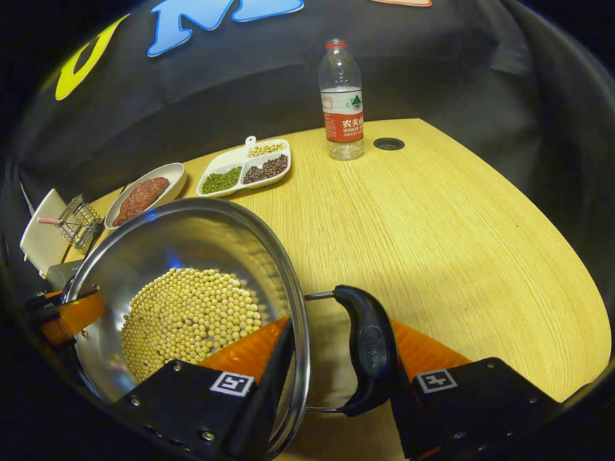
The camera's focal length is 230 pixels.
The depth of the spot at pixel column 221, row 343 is fifteen centimetres.
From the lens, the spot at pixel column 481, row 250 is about seventeen centimetres away.
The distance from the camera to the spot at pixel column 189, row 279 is twenty centimetres.
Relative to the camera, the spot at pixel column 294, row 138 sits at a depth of forty-four centimetres.
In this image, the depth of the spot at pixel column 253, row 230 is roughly sixteen centimetres.
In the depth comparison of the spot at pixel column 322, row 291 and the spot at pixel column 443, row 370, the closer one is the spot at pixel column 443, row 370.
